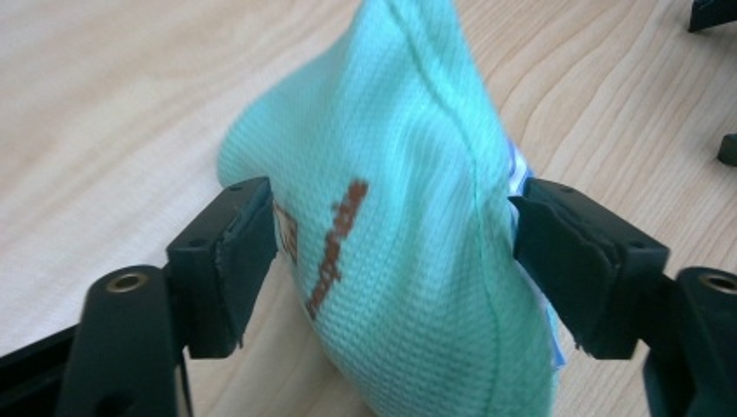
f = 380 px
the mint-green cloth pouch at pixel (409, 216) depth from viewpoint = 10.2 cm.
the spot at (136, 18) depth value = 16.0 cm.
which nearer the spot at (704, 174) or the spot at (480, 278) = The spot at (480, 278).
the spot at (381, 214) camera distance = 10.3 cm.
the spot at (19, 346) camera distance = 11.5 cm.
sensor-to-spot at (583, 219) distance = 7.8 cm.
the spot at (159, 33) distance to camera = 15.9 cm.
